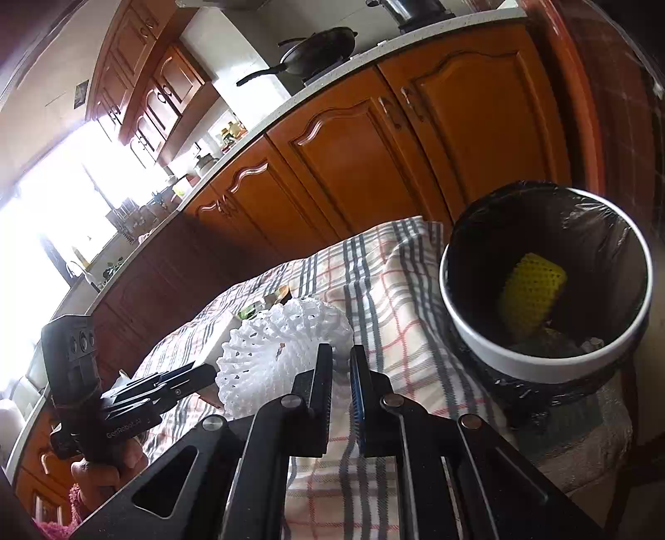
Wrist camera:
- pixel (469, 328) camera distance: 14.9 centimetres
- nearest to cam (pixel (247, 243)|pixel (541, 381)): Pixel (541, 381)
- depth at pixel (229, 201): 102.6 centimetres
- viewer distance to pixel (458, 140): 54.3 centimetres
- nearest to cam (pixel (459, 366)|pixel (166, 322)): Pixel (459, 366)
- pixel (459, 366) / pixel (541, 381) distance: 6.1 centimetres
